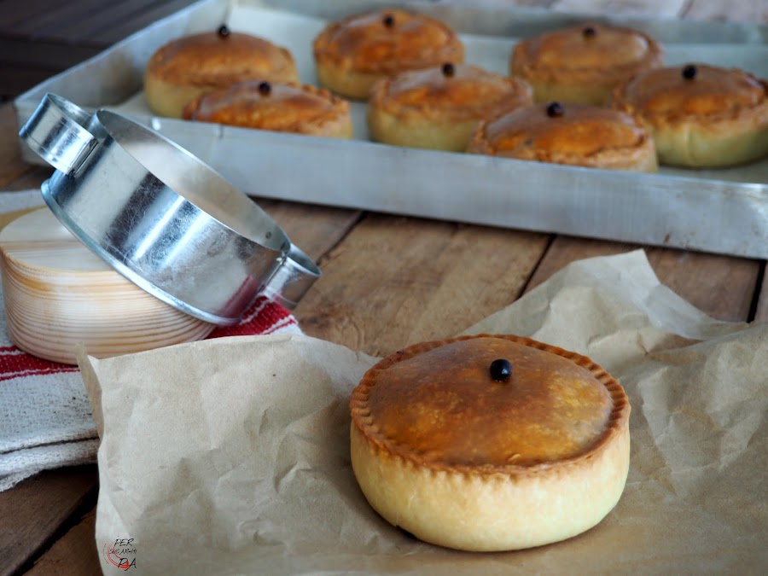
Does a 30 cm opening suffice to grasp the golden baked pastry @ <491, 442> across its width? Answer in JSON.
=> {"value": true}
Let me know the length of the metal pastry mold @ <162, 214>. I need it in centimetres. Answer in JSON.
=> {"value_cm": 13.8}
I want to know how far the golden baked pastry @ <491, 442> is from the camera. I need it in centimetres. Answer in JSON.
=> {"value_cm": 55.2}
